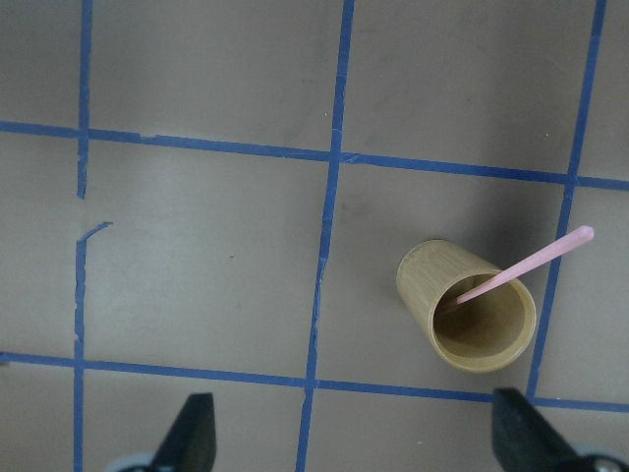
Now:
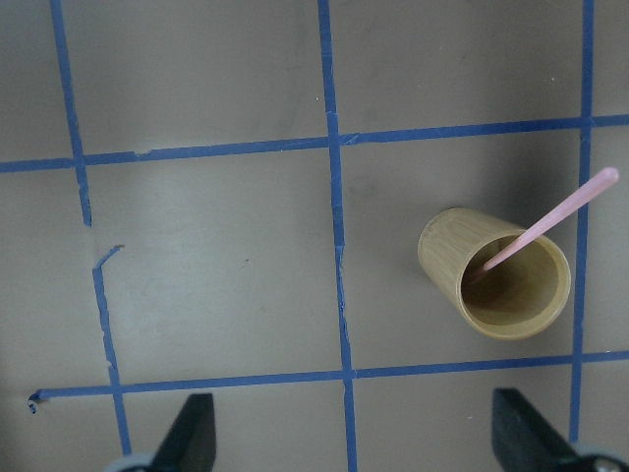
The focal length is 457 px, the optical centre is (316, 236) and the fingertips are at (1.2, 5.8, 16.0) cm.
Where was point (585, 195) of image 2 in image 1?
[561, 247]
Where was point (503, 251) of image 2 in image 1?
[477, 287]
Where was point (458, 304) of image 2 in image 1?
[428, 331]
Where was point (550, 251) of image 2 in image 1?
[521, 294]
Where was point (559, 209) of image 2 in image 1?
[535, 257]
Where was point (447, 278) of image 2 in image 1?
[422, 305]
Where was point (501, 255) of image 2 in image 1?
[475, 291]
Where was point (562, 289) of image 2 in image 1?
[526, 332]
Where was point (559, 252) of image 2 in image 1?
[529, 296]
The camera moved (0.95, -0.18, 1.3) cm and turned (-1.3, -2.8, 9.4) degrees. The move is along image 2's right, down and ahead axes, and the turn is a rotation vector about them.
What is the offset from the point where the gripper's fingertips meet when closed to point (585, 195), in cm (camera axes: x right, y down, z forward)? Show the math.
In image 1: (561, 247)
Lens distortion: small
With the camera's turn undone = (561, 247) rotated by (1.3, 2.8, -9.4) degrees = (588, 194)
Parallax in x = 588 - 585 = 3 px, too small to triangulate
Depth: about 24.2 cm
Right of the camera = (x - centre x) * depth / focal length = (585 - 316) * 24.2 / 457 = 14.2 cm
Down from the camera = (y - centre y) * depth / focal length = (195 - 236) * 24.2 / 457 = -2.2 cm
From the fingertips = (right, down, depth) - fingertips = (14.2, -2.2, 24.2) - (1.2, 5.8, 16.0) = (13.0, -8.0, 8.2) cm
Between the fingers? no
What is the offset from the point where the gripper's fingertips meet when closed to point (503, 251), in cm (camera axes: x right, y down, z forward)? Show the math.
In image 1: (477, 287)
Lens distortion: small
With the camera's turn undone = (477, 287) rotated by (1.3, 2.8, -9.4) degrees = (508, 248)
Parallax in x = 508 - 503 = 5 px, too small to triangulate
Depth: about 34.4 cm
Right of the camera = (x - centre x) * depth / focal length = (503 - 316) * 34.4 / 457 = 14.1 cm
Down from the camera = (y - centre y) * depth / focal length = (251 - 236) * 34.4 / 457 = 1.1 cm
From the fingertips = (right, down, depth) - fingertips = (14.1, 1.1, 34.4) - (1.2, 5.8, 16.0) = (12.9, -4.7, 18.4) cm
Between the fingers? no
